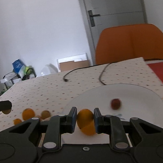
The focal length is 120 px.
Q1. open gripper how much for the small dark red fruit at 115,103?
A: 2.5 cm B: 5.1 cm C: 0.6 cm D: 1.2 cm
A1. A

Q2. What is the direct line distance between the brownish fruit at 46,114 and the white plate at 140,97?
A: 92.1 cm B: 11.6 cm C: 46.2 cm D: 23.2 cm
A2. D

